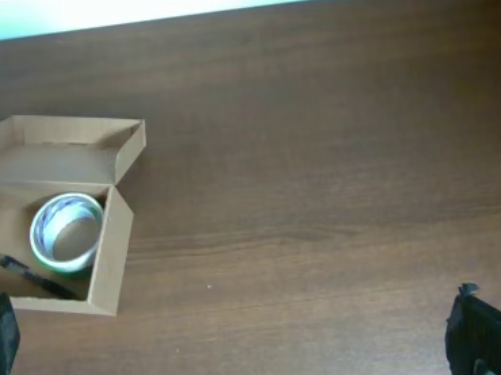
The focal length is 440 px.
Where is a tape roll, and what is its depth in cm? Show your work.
Position in the image: (69, 209)
Edges: (66, 194), (66, 272)
Size in pixels = 272 - 194 = 78 px
Real size ≈ 9.3 cm
Distance from the camera = focal length * real size / size in pixels = 440 * 9.3 / 78 = 52.5 cm
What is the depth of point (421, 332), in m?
0.518
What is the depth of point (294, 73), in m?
0.699
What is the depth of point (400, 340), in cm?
51.4
